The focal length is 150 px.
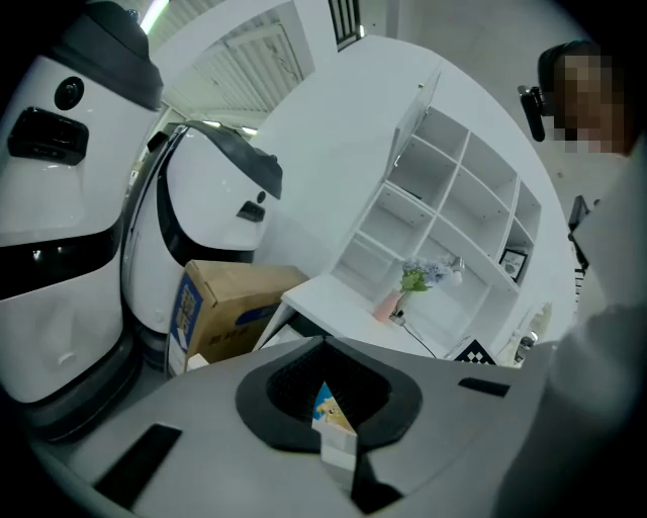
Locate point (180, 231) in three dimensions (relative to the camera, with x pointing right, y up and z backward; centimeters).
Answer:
(-42.8, 9.4, -36.5)

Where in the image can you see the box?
[326,404]

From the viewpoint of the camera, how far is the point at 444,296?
0.677m

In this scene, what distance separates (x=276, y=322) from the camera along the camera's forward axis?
325 mm

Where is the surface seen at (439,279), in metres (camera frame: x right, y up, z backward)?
(0.345, -0.052, -0.380)

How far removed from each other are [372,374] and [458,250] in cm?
83.5

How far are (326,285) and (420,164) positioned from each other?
747 mm

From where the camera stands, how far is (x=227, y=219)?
457 millimetres

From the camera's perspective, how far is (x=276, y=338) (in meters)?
0.326

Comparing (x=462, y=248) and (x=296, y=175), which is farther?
(x=296, y=175)

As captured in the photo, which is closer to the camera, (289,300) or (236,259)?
(289,300)

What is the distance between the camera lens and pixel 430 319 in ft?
2.277

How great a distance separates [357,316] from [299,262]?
1.592ft

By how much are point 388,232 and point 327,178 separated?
0.444m

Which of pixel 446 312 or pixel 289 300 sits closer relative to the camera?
pixel 289 300

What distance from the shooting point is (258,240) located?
673mm

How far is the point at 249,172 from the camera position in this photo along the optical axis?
423mm

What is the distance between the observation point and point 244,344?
455 mm
